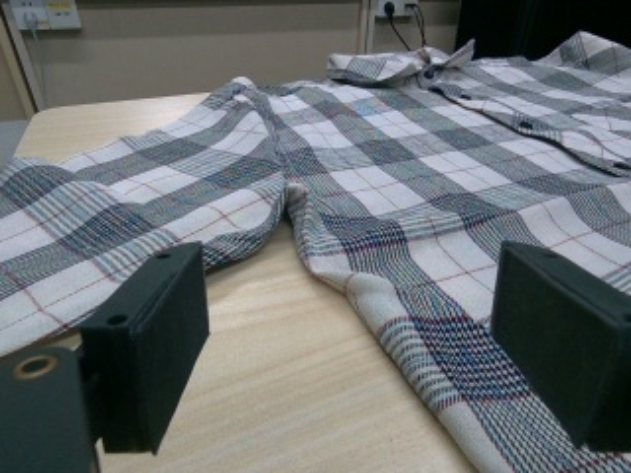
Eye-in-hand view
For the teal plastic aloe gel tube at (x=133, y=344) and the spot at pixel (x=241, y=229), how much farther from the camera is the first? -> This image doesn't seem to have a teal plastic aloe gel tube in it.
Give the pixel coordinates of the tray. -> I can't find the tray in this picture.
